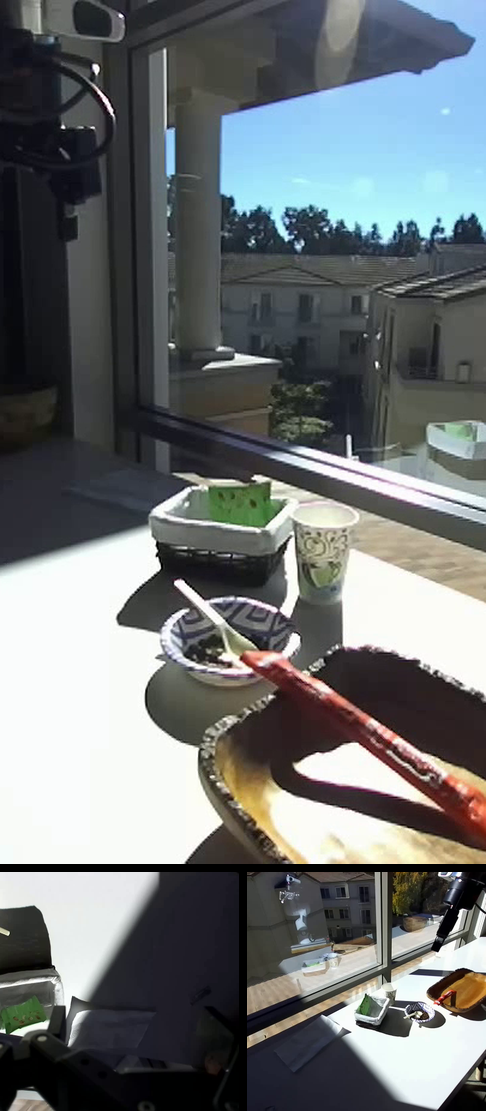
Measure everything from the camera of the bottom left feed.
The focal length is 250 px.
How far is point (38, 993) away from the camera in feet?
2.072

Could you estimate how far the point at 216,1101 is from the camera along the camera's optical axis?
0.077m

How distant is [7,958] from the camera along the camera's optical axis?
567 mm

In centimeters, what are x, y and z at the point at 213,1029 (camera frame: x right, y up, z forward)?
(5.4, -2.2, 15.2)

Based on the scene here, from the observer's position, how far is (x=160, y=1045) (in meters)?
0.959

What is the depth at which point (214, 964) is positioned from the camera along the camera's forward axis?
2.568 feet

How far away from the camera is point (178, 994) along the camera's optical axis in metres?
0.819

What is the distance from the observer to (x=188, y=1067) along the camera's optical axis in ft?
3.634

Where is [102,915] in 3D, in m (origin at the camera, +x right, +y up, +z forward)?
(-0.041, 0.180, 0.580)

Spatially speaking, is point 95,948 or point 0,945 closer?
point 0,945

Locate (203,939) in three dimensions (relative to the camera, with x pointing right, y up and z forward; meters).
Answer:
(0.224, 0.143, 0.712)

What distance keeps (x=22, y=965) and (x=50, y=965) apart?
0.230ft

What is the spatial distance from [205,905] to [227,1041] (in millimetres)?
588

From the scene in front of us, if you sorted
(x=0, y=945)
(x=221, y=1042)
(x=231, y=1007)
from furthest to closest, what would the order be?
1. (x=231, y=1007)
2. (x=0, y=945)
3. (x=221, y=1042)

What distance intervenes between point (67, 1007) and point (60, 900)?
1.014 feet

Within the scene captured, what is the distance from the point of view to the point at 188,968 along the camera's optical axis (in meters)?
0.762

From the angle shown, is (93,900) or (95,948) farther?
(95,948)

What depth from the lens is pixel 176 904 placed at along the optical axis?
62.4 centimetres

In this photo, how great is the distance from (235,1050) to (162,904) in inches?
21.23

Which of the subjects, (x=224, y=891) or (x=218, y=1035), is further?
(x=224, y=891)

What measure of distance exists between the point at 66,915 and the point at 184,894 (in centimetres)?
28.5

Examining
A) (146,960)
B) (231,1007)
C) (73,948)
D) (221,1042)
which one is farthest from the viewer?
(231,1007)

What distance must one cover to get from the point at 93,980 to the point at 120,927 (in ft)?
0.537
